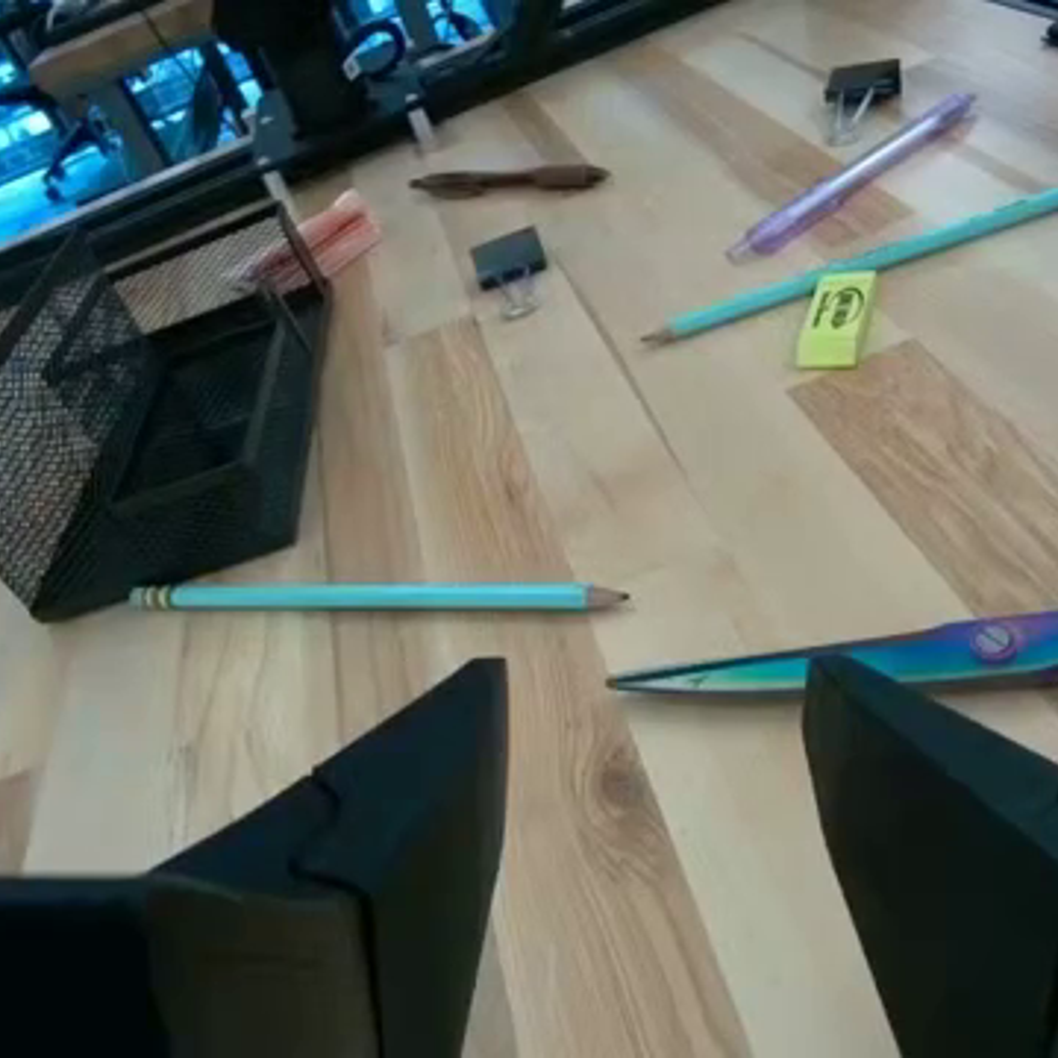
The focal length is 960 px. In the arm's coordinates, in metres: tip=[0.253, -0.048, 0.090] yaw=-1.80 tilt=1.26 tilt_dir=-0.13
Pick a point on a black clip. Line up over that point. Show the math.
Black clip: at (868, 83)
Where the gripper would land: below the picture
Offset right in the picture ~ 0.117 m
Offset up in the picture ~ 0.424 m
Picture right, in the arm's axes = (cos(yaw), sin(yaw)) = (cos(-1.80), sin(-1.80)) = (-0.227, -0.974)
Picture up, in the arm's axes = (-sin(yaw), cos(yaw)) = (0.974, -0.227)
Move = offset right * picture right + offset up * picture up = 0.117 * (-0.227, -0.974) + 0.424 * (0.974, -0.227) = (0.386, -0.210) m
New position = tip + move = (0.253, -0.048) + (0.386, -0.210) = (0.639, -0.258) m
Length of the move = sqrt(0.386**2 + (-0.210)**2) = 0.439 m
Lined up to begin with (within 0.02 m)? 0.439 >= 0.02, so no
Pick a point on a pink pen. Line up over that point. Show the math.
Pink pen: at (836, 189)
Where the gripper would land: below the picture
Offset right in the picture ~ 0.081 m
Offset up in the picture ~ 0.332 m
Picture right, in the arm's axes = (cos(yaw), sin(yaw)) = (cos(-1.80), sin(-1.80)) = (-0.227, -0.974)
Picture up, in the arm's axes = (-sin(yaw), cos(yaw)) = (0.974, -0.227)
Move = offset right * picture right + offset up * picture up = 0.081 * (-0.227, -0.974) + 0.332 * (0.974, -0.227) = (0.305, -0.154) m
New position = tip + move = (0.253, -0.048) + (0.305, -0.154) = (0.558, -0.202) m
Length of the move = sqrt(0.305**2 + (-0.154)**2) = 0.342 m
Lined up to begin with (within 0.02 m)? 0.342 >= 0.02, so no
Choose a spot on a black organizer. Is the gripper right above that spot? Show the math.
Black organizer: at (83, 398)
Where the gripper would land: below the picture
Offset right in the picture ~ -0.214 m
Offset up in the picture ~ 0.236 m
Picture right, in the arm's axes = (cos(yaw), sin(yaw)) = (cos(-1.80), sin(-1.80)) = (-0.227, -0.974)
Picture up, in the arm's axes = (-sin(yaw), cos(yaw)) = (0.974, -0.227)
Move = offset right * picture right + offset up * picture up = -0.214 * (-0.227, -0.974) + 0.236 * (0.974, -0.227) = (0.278, 0.155) m
New position = tip + move = (0.253, -0.048) + (0.278, 0.155) = (0.531, 0.107) m
Length of the move = sqrt(0.278**2 + 0.155**2) = 0.318 m
Lined up (within 0.02 m)? 0.318 >= 0.02, so no
